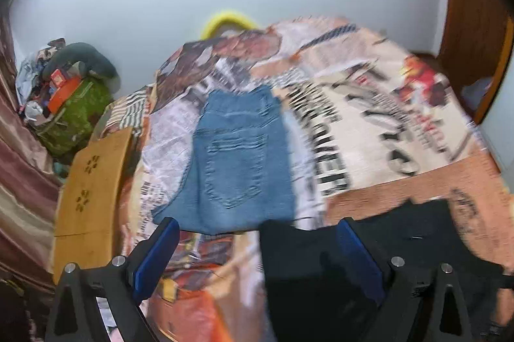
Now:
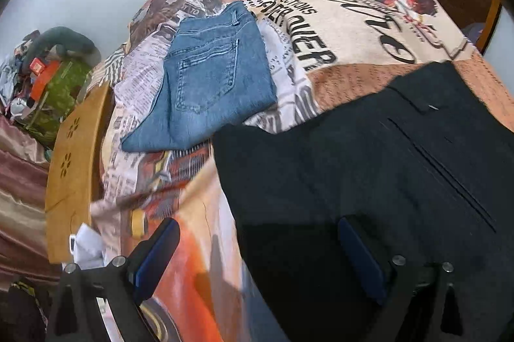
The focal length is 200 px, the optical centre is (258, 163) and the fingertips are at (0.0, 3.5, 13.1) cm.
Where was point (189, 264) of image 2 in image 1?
[215, 331]
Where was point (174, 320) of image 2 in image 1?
out of view
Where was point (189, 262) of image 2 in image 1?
[215, 329]
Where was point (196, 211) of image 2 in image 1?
[223, 290]
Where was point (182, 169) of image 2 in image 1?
[210, 252]
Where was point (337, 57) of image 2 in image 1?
[351, 181]
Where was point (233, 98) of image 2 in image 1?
[259, 204]
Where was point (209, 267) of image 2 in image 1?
[233, 336]
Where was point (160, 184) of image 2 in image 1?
[190, 261]
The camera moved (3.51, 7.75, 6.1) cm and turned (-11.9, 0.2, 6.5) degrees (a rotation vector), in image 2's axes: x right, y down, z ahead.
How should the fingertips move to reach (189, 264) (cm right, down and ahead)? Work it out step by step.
Same point in image 1: (215, 331)
Lens distortion: large, but it mostly cancels out here
With the camera's turn undone = (215, 331) rotated by (11.9, -0.2, -6.5) degrees = (235, 273)
Disparity in x = 235 - 189 = 46 px
Pixels from centre = 235 - 258 = -23 px
Depth = (focal length * move right - pixels from centre * move ahead) / disparity = (200 * 3.51 - (-23) * 6.1) / 46 = (702 - (-140.3)) / 46 = 842.3 / 46 = 18.3 cm
Right of the camera: about -7.3 cm
Down from the camera: about 10.7 cm
From the fingertips = (right, down, depth) - fingertips = (-7.3, 10.7, 18.3) - (0.0, 3.5, 13.1) = (-7.3, 7.2, 5.2) cm
Between the fingers? no
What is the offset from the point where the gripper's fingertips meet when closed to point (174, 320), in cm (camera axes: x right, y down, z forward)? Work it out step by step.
Same point in image 1: out of view, so can't triangulate
Depth by eye: about 15.1 cm
Right of the camera: about -9.1 cm
Down from the camera: about 16.9 cm
From the fingertips = (right, down, depth) - fingertips = (-9.1, 16.9, 15.1) - (0.0, 3.5, 13.1) = (-9.1, 13.4, 2.0) cm
Between the fingers? no
